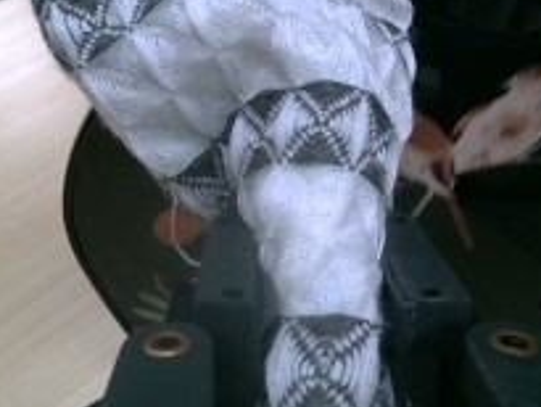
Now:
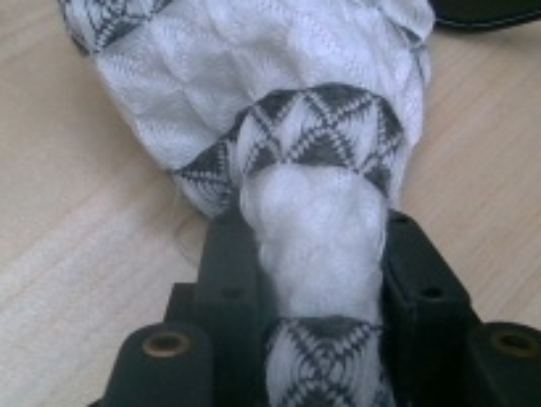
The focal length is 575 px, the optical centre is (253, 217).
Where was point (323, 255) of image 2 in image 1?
moved
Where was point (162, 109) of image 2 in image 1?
moved
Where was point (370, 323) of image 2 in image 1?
on the gripper
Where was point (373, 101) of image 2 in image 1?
moved
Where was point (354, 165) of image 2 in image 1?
moved
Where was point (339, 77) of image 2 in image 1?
moved
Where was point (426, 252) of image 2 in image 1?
on the gripper
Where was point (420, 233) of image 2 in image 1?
on the gripper
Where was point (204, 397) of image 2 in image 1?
on the gripper
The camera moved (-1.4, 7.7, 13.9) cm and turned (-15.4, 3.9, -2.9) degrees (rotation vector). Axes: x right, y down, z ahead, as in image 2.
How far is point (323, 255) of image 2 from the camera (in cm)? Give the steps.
In image 1: it moved, so can't triangulate
Depth by eye ≈ 7.0 cm
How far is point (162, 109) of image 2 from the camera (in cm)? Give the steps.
In image 1: it moved, so can't triangulate
Depth by eye ≈ 8.6 cm
